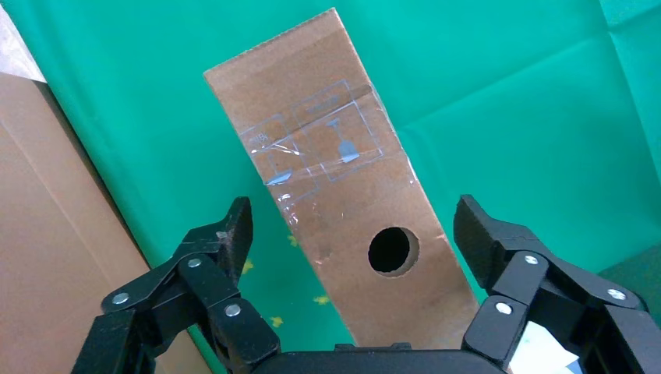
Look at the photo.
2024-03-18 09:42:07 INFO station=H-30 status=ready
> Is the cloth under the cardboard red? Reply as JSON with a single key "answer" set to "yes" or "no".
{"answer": "no"}
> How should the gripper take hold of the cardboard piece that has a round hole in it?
Close the fingers gently on its two long sides so the cardboard isn't crushed.
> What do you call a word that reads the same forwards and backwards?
A word that reads the same both ways is called a palindrome.
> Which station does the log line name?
Station H-30
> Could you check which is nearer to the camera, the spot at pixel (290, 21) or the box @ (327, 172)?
The box @ (327, 172)
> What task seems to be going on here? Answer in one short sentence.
A gripper seems to be lining up to pick up a piece of cardboard packaging.
